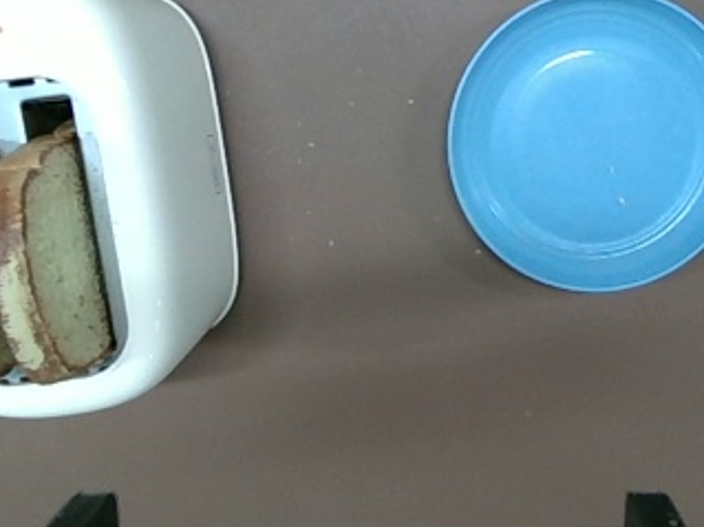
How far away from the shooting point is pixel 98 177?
0.43m

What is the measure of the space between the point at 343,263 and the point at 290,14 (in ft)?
0.56

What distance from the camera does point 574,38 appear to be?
534 millimetres

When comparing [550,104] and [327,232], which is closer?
[550,104]

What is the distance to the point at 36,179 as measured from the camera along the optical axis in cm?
38.2

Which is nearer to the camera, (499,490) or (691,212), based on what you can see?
(691,212)

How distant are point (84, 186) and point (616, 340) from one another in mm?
364

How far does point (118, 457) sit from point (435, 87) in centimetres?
34.4

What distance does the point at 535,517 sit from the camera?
622mm

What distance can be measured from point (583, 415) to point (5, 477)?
0.41 meters

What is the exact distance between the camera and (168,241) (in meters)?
0.45

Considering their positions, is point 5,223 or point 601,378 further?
point 601,378

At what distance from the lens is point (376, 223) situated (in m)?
0.58

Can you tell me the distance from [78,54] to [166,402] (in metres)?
0.29

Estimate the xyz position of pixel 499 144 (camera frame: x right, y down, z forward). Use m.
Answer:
(0.098, -0.079, 0.555)

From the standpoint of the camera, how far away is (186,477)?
0.64m

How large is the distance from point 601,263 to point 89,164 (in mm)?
329

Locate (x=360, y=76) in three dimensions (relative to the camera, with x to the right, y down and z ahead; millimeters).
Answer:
(6, -125, 561)

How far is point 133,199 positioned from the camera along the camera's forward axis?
1.407 feet

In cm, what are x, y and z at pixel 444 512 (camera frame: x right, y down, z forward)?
(6.8, 17.8, 62.7)

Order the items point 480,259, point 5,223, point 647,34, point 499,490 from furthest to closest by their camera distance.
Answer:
point 499,490 > point 480,259 > point 647,34 > point 5,223

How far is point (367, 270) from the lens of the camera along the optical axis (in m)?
0.59

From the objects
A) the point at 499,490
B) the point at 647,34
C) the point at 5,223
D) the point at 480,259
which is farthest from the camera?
the point at 499,490
